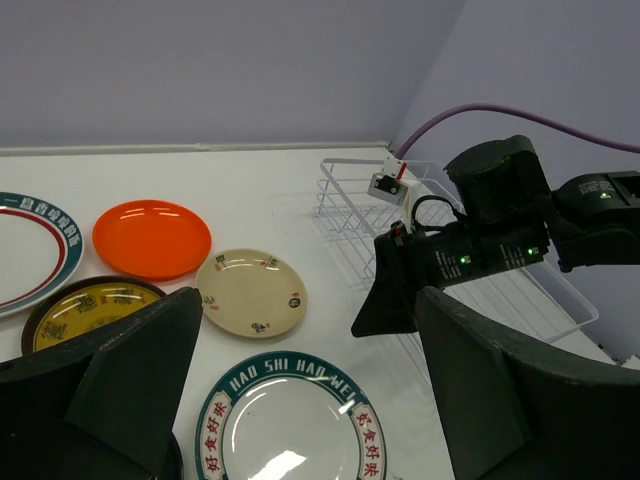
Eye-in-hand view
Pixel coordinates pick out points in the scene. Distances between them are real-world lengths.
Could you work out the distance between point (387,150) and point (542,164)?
Estimated: 37.6 centimeters.
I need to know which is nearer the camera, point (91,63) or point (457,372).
Point (457,372), I think.
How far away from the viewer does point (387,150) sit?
Estimated at 103.5 centimeters.
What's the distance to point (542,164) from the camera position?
That's 80.3 centimeters.
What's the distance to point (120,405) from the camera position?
Around 8.9 centimeters.
